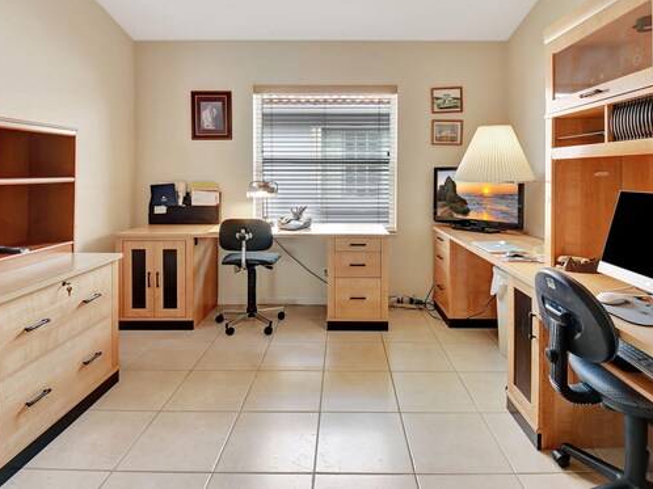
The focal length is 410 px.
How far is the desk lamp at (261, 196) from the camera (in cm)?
363.0
